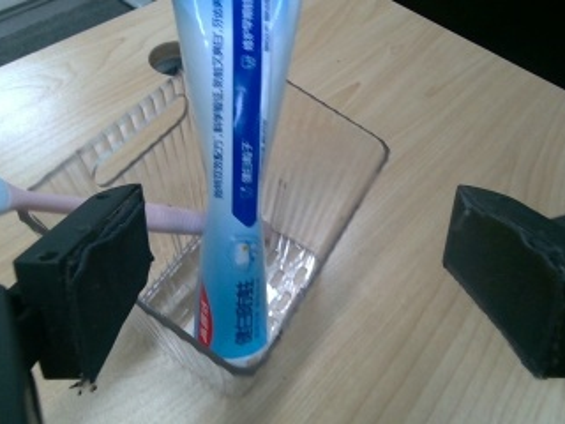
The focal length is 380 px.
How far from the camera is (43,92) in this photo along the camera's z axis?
0.296 meters

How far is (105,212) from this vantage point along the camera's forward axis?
0.082 metres

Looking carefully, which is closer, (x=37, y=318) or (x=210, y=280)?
(x=37, y=318)

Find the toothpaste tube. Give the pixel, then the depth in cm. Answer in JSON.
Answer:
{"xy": [241, 177], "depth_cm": 14.6}

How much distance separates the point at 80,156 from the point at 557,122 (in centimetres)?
39.3

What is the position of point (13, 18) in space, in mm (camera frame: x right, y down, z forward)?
(-910, -653, 1262)

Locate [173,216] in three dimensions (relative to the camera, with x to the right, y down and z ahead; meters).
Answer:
(-0.047, 0.002, 0.164)

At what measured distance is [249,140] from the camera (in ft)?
0.473

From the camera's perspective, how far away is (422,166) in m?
0.301

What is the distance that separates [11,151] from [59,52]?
11.3 cm

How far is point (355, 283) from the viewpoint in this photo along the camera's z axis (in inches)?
9.51

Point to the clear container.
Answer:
(332, 166)

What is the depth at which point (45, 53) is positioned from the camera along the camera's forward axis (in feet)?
1.051

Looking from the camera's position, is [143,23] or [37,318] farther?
[143,23]

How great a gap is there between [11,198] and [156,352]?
0.126 meters

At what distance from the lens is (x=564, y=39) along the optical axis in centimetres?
47.3

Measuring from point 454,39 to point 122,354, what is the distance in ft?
1.387

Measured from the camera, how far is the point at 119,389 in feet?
0.634

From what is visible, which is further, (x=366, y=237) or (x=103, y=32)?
(x=103, y=32)
